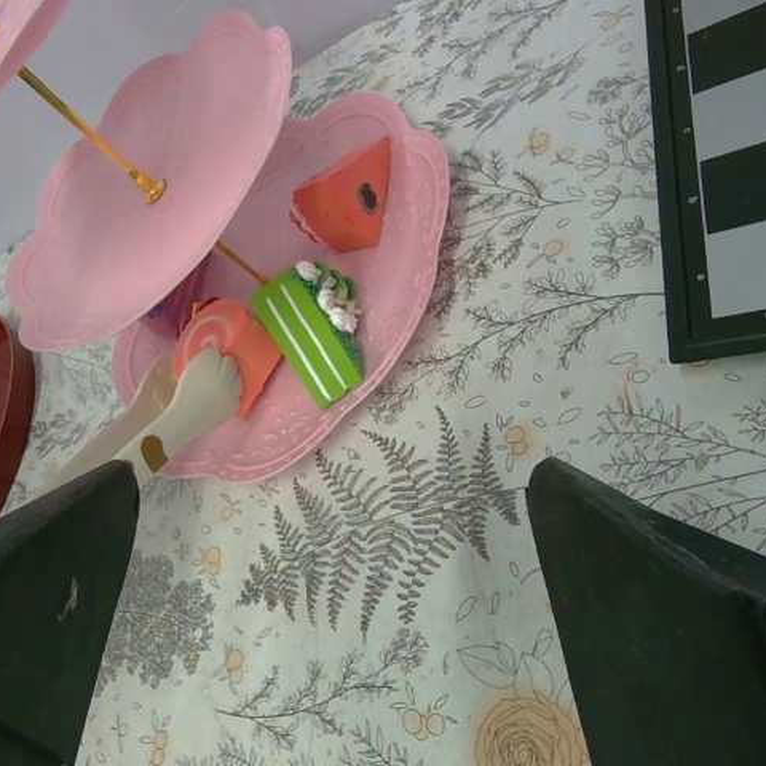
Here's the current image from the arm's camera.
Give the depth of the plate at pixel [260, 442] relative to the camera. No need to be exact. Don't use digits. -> thirty-eight centimetres
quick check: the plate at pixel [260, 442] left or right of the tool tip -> left
